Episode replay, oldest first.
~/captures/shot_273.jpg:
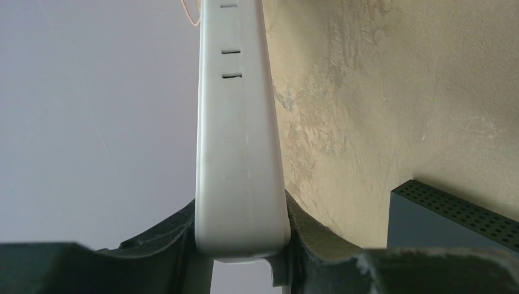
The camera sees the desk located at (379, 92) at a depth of 20.3 cm.
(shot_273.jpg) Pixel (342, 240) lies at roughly 7.9 cm from the camera.
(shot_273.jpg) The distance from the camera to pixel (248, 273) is 54.8 cm.
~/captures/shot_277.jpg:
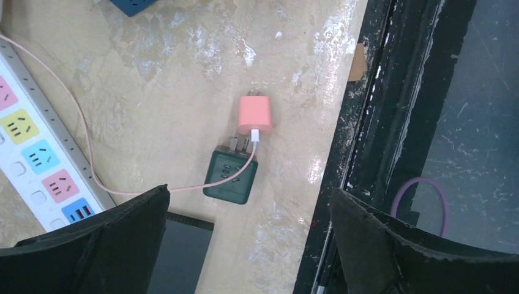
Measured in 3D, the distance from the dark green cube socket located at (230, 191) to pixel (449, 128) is 33.8 cm.
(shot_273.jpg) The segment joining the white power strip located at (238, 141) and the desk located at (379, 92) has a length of 14.9 cm.
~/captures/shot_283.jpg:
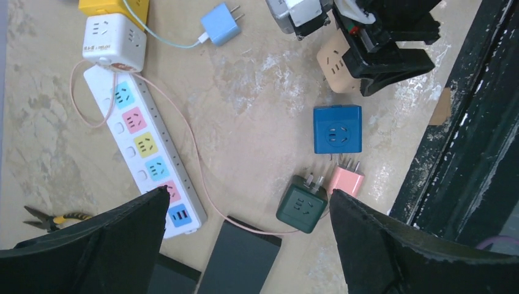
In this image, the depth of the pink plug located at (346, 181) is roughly 37.2 cm.
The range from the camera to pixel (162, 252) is 48.5 cm.
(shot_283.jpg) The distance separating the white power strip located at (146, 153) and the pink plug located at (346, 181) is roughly 30.8 cm.
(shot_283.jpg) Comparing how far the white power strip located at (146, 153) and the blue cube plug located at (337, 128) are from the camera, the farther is the white power strip.
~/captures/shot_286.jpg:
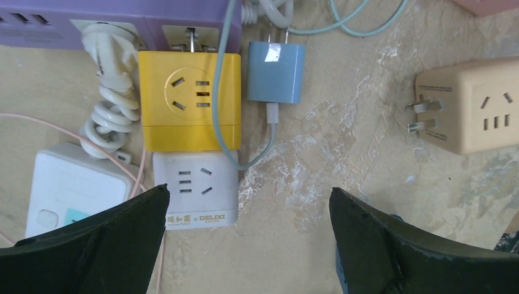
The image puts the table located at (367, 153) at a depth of 23.2 cm.
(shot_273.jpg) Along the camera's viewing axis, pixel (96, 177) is 50.1 cm out.
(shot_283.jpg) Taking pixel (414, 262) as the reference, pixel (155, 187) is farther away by 35.8 cm.
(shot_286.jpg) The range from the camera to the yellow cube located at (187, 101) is 15.6 cm.
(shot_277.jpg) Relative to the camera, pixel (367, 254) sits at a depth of 9.5 cm.
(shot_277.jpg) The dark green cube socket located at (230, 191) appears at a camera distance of 31.8 cm.
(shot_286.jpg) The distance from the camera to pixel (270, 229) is 25.5 cm.
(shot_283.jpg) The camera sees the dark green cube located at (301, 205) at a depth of 36.0 cm.
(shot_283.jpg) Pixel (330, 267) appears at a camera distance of 43.2 cm.
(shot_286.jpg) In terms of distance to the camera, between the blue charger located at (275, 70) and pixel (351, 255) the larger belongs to the blue charger located at (275, 70).
